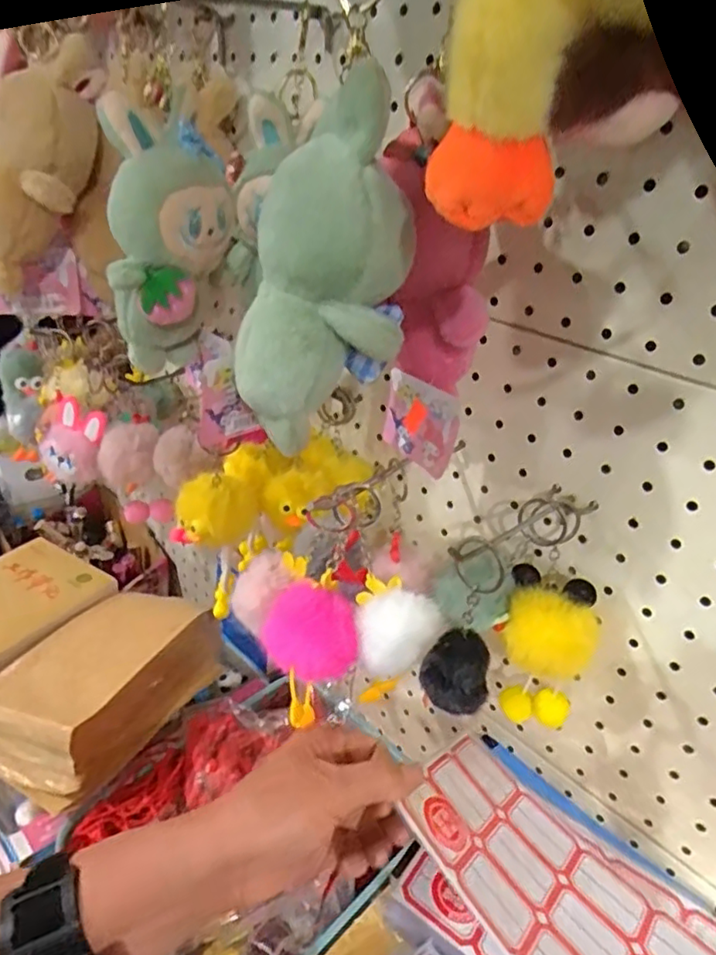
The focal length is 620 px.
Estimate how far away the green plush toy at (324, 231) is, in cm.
27.9
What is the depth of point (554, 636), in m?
0.368
